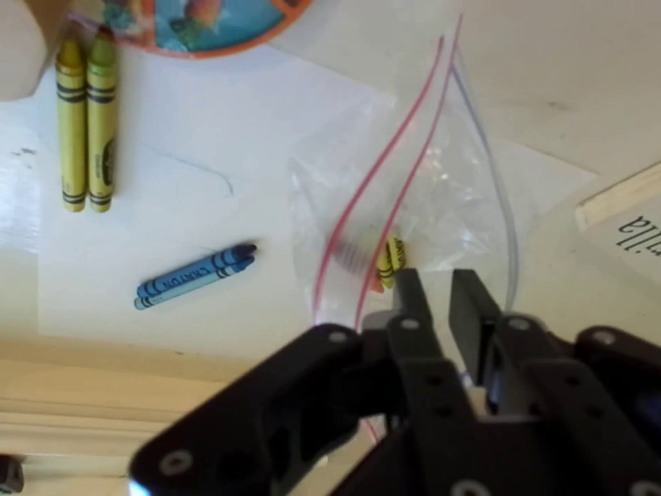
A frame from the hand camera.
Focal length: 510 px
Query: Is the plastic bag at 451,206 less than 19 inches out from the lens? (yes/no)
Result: yes
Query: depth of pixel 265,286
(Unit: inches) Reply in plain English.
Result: In this image, the depth of pixel 265,286 is roughly 11.8 inches.
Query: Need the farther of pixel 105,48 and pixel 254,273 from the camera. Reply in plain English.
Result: Comparing how far pixel 105,48 and pixel 254,273 are from the camera, the farther is pixel 254,273.
